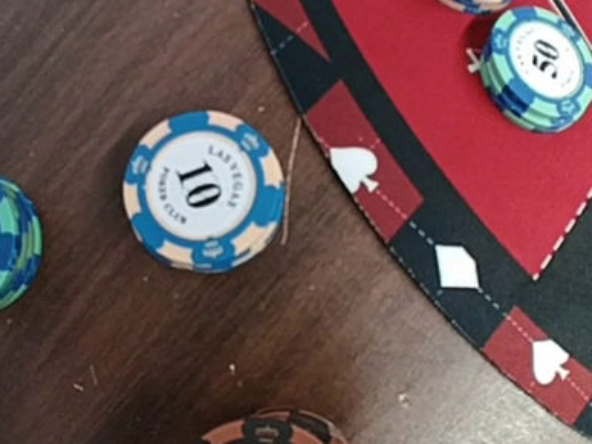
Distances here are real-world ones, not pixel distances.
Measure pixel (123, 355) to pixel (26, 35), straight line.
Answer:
Close to 11.0 cm.
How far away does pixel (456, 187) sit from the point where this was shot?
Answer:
14.8 cm from the camera.
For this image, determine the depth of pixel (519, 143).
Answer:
It's roughly 15.2 cm from the lens.
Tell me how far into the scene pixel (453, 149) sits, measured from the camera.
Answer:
Somewhere near 15.0 cm.
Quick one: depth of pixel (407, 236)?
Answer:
Pixel (407, 236) sits about 14.4 cm away.
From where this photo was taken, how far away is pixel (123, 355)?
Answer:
Estimated at 13.5 cm.
